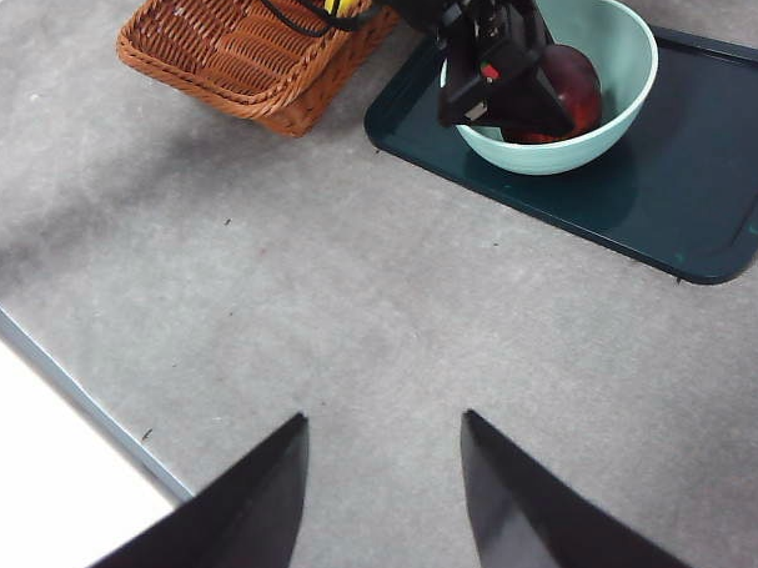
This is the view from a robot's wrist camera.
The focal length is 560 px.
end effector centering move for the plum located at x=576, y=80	Right: 0.107m, up: 0.070m.
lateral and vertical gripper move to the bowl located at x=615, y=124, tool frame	Right: 0.121m, up: 0.049m.
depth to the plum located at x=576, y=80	0.314m.
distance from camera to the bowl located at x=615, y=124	0.295m.
